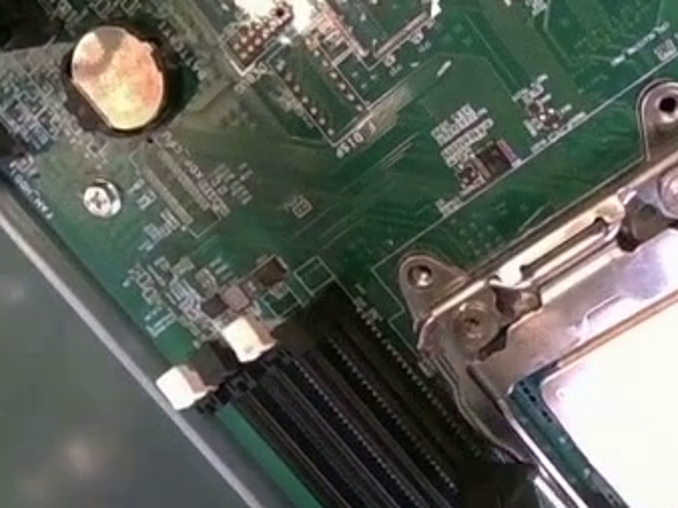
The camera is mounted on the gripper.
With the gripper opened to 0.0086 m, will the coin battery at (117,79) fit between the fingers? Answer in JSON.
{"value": false}
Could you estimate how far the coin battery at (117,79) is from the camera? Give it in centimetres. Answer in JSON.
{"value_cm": 15.0}
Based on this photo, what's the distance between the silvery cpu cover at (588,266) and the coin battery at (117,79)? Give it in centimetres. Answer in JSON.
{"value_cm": 9.5}
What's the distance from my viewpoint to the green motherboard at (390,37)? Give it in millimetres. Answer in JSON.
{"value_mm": 141}
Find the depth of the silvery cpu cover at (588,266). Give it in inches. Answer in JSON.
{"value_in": 5.6}
